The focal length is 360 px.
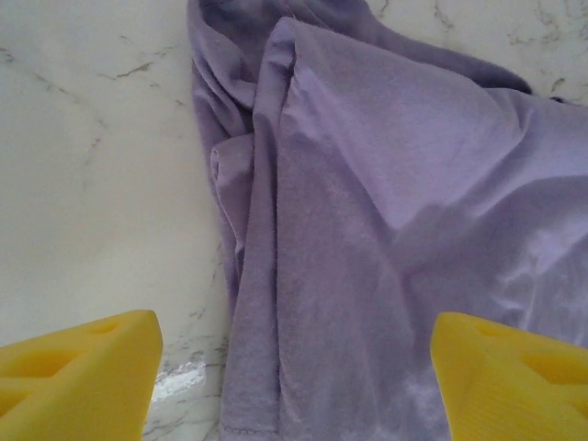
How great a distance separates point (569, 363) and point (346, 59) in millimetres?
99

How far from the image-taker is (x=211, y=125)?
132mm

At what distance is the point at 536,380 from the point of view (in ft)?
0.203

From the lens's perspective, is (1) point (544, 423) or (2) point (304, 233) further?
(2) point (304, 233)

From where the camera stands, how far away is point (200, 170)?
0.133 m

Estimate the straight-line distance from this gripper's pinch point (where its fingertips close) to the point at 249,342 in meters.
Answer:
0.042

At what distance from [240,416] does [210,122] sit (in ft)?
0.364

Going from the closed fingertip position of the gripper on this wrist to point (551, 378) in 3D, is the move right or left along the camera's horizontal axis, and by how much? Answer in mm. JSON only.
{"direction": "right", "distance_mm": 51}

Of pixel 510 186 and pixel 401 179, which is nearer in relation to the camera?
pixel 401 179

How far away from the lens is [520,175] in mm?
167

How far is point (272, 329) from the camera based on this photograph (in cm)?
13.2

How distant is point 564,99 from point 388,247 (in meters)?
0.170

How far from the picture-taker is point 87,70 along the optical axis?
0.114 m

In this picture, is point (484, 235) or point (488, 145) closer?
point (488, 145)

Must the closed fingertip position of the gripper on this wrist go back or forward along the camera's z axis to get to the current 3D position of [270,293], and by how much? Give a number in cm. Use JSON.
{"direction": "forward", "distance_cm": 3.6}

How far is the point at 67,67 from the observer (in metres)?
0.112

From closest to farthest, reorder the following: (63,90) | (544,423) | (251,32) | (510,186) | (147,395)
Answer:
(544,423)
(147,395)
(63,90)
(251,32)
(510,186)

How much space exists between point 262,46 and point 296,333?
108mm

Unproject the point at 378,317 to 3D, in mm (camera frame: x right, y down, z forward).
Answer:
(35, 41, 148)

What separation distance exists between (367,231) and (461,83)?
0.220 ft

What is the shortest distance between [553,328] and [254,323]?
17.4 cm

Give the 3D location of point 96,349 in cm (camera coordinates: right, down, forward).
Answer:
(-3.9, 2.6, 7.1)

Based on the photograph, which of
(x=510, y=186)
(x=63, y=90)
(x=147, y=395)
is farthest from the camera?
(x=510, y=186)

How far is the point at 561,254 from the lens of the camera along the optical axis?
0.652ft

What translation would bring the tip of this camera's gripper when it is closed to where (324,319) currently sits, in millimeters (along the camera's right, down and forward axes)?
(11, 9, 42)

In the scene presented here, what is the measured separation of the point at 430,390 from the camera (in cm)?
15.2

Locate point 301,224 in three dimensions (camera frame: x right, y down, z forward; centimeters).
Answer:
(0.3, 0.2, 13.2)
